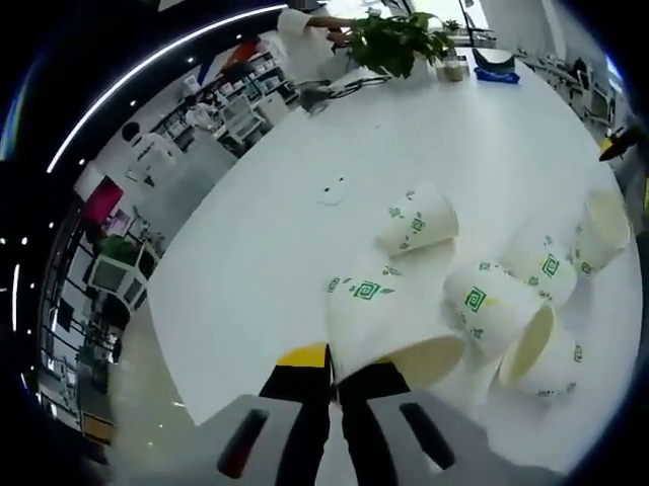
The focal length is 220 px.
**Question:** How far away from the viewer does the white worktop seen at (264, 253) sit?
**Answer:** 14.2in.

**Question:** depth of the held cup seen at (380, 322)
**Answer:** 3.1in.

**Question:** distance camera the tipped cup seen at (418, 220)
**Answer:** 7.9in.

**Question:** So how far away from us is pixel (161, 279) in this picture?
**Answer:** 20.7in.

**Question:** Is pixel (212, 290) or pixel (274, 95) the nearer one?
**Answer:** Pixel (212, 290).

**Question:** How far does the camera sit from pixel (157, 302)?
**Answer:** 18.3in.

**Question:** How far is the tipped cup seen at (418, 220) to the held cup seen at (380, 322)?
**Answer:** 5.9in.

